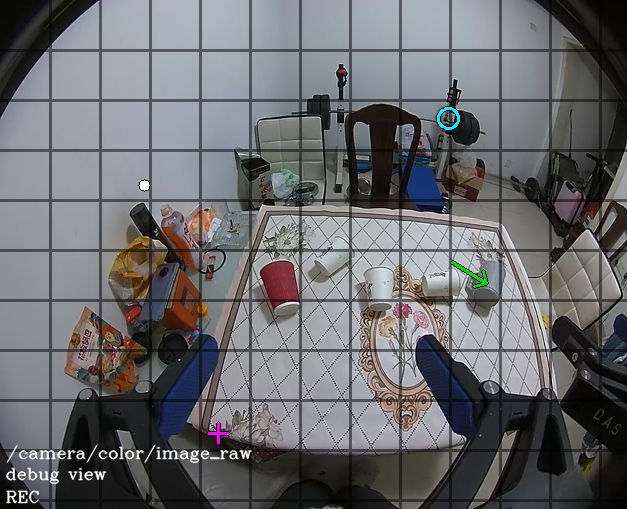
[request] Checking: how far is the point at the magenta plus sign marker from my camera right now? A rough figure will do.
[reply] 15 inches
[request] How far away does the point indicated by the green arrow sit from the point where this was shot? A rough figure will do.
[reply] 19 inches
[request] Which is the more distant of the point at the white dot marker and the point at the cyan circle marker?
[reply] the point at the cyan circle marker
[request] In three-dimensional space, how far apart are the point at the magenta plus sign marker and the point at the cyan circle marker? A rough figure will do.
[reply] 98 inches
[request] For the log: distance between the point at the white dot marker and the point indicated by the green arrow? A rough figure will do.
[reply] 37 inches
